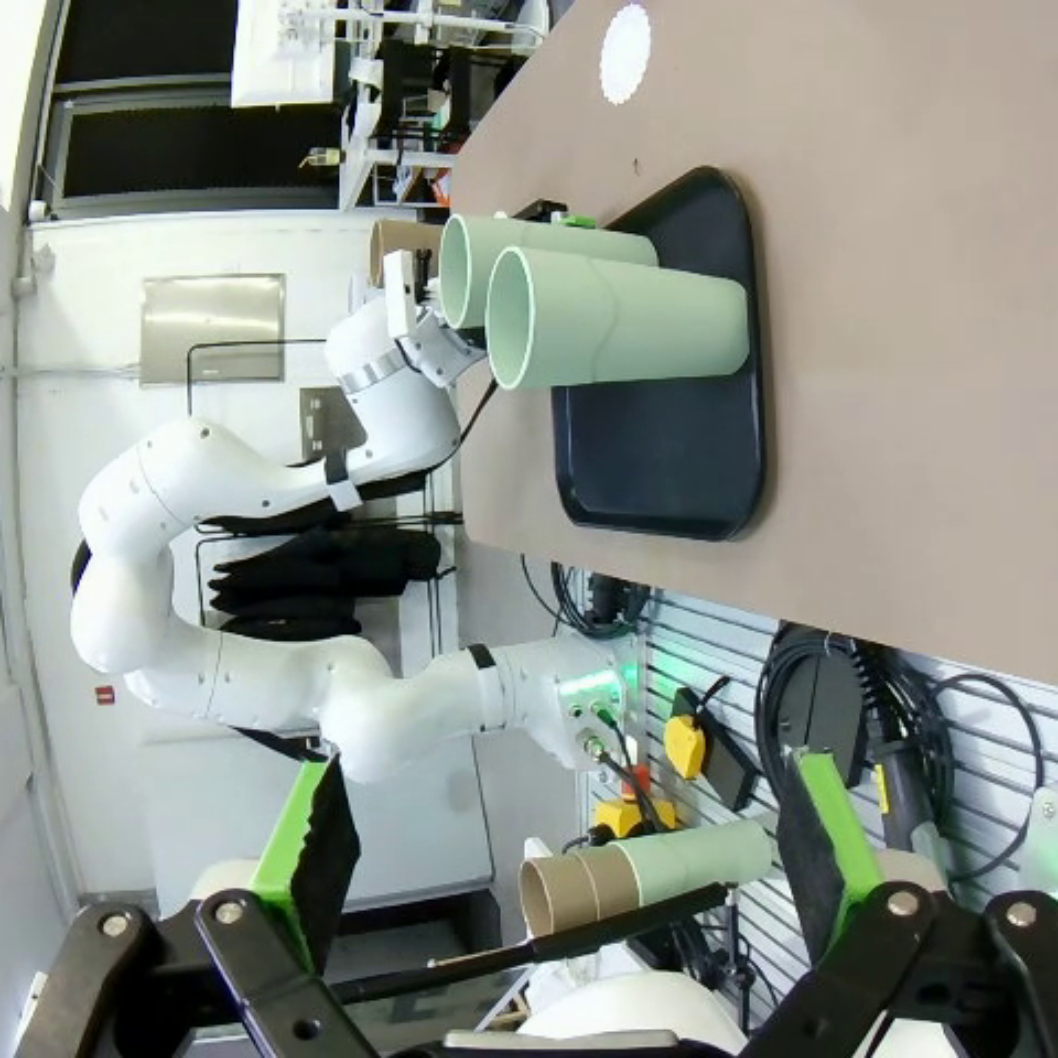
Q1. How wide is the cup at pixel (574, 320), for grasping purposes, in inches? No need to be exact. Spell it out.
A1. three inches

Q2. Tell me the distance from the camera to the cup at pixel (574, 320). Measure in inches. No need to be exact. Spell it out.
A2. seventeen inches

